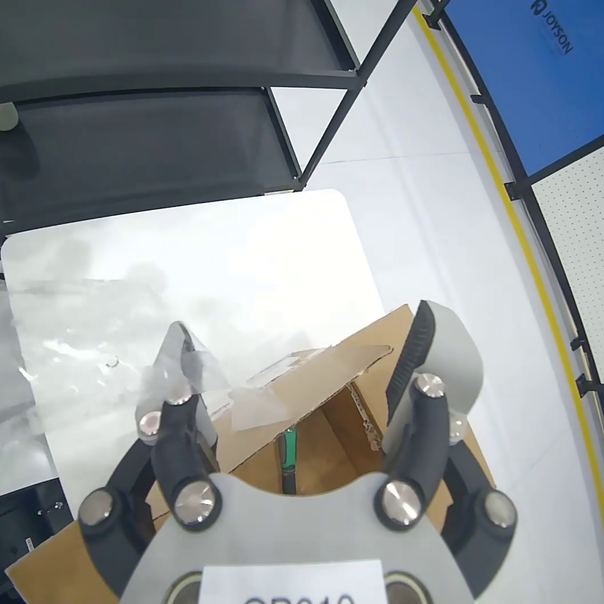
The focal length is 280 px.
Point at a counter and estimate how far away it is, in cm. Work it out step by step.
Position in the image: (194, 251)
Opposite edges: (29, 381), (368, 265)
Size in pixels = sqrt((368 - 29)^2 + (381 - 265)^2) = 358 px
True size: about 57.8 cm
Depth = focal length * true size / size in pixels = 280 * 57.8 / 358 = 45.2 cm
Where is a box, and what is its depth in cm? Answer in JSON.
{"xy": [321, 388], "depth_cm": 23.2}
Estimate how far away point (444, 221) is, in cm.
156.7
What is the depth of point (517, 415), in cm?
152.5
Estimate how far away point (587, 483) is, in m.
1.685
